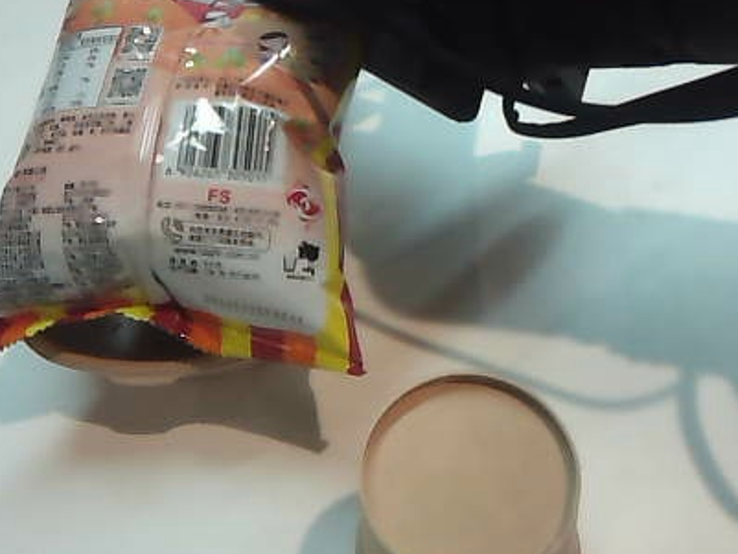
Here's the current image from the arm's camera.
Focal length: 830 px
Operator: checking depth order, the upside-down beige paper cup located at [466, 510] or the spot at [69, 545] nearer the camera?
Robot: The upside-down beige paper cup located at [466, 510]
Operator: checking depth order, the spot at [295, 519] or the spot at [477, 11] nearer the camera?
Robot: The spot at [477, 11]
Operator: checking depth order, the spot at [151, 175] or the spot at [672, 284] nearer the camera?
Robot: The spot at [151, 175]
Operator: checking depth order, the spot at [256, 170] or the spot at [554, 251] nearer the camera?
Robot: The spot at [256, 170]
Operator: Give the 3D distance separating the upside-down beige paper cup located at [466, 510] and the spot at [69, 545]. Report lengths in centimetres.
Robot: Approx. 17 centimetres
